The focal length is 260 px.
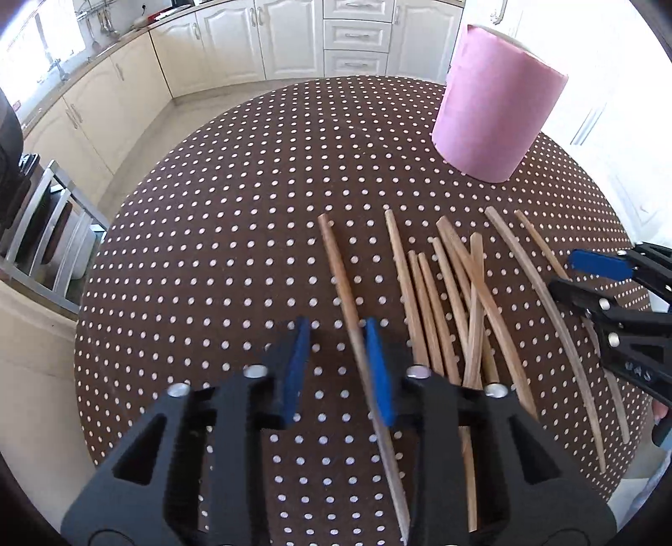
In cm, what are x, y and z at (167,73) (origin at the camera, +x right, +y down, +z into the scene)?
(-119.5, -130.3, 116.4)

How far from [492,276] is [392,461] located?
0.110 m

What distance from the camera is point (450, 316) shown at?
0.122 m

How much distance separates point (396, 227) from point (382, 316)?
0.049 m

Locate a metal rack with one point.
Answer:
(46,235)

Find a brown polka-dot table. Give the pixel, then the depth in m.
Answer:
(235, 260), 0.133 m

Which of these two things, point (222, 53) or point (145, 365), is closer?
point (145, 365)

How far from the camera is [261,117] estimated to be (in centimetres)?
19.3

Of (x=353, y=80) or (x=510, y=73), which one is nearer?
(x=510, y=73)

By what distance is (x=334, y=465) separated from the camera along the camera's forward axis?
8.8cm

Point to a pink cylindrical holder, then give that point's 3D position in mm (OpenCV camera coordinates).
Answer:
(495,105), at (95, -94, 115)

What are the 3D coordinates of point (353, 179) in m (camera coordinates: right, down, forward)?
(0.010, -0.051, 0.158)

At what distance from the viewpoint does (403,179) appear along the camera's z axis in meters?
0.158

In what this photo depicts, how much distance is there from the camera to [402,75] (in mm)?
1305

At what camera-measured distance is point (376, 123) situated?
18.7 centimetres

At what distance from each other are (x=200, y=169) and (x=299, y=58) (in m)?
1.580

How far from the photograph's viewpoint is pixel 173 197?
15.5cm

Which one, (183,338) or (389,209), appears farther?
(389,209)

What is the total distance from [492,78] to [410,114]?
9.9cm

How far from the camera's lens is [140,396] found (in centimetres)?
9.6
